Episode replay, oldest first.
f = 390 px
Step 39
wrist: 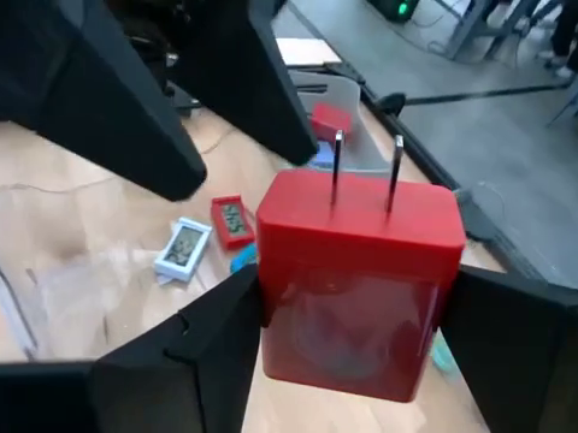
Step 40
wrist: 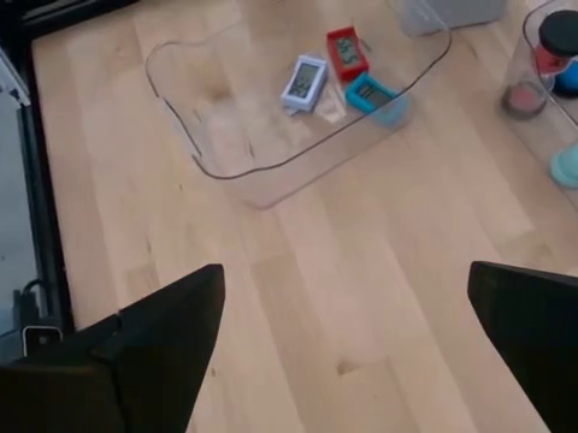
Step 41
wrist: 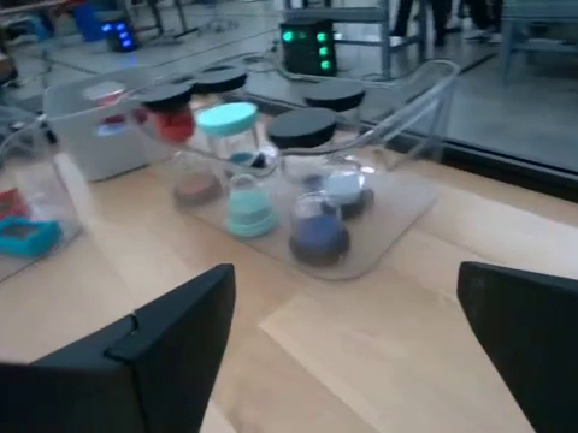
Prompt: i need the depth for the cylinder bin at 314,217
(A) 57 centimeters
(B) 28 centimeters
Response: B

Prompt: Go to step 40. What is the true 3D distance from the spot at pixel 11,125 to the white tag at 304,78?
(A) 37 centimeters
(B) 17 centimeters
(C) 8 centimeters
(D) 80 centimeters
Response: A

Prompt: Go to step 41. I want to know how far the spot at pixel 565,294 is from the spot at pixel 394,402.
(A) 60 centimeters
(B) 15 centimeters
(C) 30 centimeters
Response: B

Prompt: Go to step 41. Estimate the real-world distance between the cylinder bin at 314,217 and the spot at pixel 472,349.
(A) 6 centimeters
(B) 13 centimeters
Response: B

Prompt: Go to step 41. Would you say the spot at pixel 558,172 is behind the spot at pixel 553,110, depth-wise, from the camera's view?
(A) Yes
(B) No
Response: B

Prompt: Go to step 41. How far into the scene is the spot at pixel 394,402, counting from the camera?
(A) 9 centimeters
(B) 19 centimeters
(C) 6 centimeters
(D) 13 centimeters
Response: B

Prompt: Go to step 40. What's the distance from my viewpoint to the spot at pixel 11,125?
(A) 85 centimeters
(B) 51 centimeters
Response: B

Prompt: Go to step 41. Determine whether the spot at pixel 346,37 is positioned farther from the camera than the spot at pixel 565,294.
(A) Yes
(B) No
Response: A

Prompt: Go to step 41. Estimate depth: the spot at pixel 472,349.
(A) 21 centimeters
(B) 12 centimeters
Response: A

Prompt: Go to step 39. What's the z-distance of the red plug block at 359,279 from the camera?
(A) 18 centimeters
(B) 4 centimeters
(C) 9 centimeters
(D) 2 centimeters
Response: C

